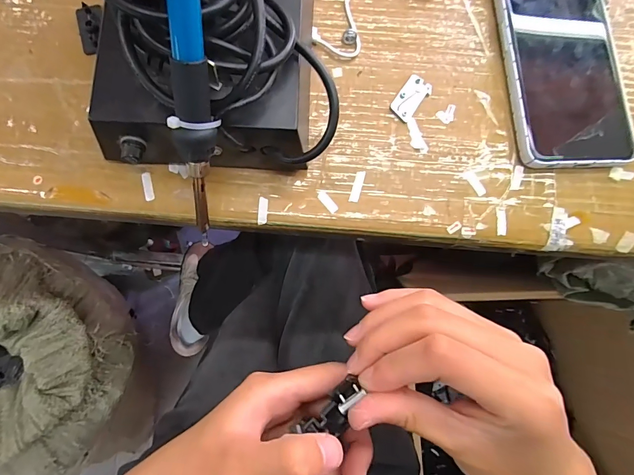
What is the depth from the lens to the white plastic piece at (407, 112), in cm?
26.6
